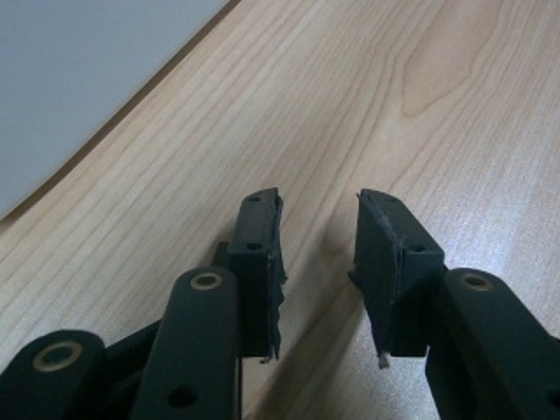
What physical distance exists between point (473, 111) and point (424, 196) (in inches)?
1.61

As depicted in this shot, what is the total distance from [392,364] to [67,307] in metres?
0.089

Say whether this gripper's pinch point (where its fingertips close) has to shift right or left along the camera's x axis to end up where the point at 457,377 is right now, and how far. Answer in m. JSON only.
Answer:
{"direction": "right", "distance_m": 0.020}

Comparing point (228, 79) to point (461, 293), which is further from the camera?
point (228, 79)

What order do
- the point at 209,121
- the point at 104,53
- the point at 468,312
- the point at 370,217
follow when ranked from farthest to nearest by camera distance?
the point at 209,121 → the point at 104,53 → the point at 370,217 → the point at 468,312

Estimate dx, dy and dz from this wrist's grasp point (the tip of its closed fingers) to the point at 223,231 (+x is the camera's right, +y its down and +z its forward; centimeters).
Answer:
(-2.8, -0.1, 0.0)

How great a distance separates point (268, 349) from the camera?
0.077 m

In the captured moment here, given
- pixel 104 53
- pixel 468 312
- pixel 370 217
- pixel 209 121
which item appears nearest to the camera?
pixel 468 312

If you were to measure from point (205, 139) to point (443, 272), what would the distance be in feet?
0.282

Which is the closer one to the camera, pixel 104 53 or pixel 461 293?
pixel 461 293

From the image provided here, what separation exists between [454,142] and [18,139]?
129 millimetres

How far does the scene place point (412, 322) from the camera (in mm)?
74

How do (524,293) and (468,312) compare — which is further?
(524,293)

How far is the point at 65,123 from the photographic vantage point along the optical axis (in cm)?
10.7

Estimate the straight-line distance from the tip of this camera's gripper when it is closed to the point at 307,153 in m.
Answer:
0.029

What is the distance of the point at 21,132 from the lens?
0.313 ft

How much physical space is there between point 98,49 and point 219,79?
0.140 ft

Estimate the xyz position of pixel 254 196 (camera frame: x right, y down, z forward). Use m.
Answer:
(-0.006, -0.003, 0.093)

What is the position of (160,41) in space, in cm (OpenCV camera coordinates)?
(-3.9, -5.5, 12.5)

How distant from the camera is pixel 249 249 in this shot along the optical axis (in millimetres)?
74

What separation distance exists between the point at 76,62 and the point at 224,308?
8.0 cm

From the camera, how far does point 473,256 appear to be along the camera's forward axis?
0.368 feet

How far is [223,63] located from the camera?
0.140 m

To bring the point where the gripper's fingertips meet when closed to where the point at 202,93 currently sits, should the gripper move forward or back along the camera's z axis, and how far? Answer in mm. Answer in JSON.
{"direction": "forward", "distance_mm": 20}

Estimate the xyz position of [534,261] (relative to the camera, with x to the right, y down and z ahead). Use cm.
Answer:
(7.6, 1.5, 11.2)

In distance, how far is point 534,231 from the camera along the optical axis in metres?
0.116

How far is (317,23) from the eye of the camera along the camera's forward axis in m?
0.149
